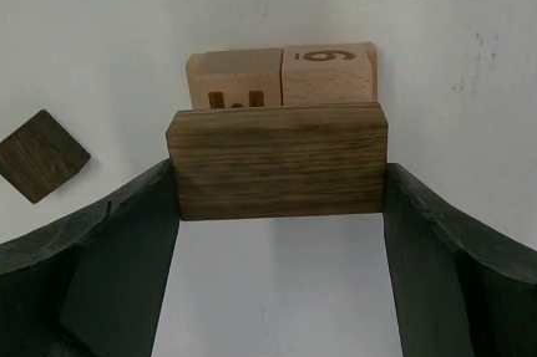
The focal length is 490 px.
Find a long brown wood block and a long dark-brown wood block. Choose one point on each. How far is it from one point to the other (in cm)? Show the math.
Long brown wood block: at (270, 162), depth ≈ 13.4 cm
Long dark-brown wood block: at (38, 157), depth ≈ 20.7 cm
Gap in the image plane ≈ 10.4 cm
Depth gap = 20.7 - 13.4 = 7.3 cm
Distance = √(gap in the image plane² + depth gap²) = √(10.4² + 7.3²) = 12.7 cm
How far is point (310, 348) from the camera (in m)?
0.27
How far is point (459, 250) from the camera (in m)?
0.08
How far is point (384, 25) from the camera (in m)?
0.20
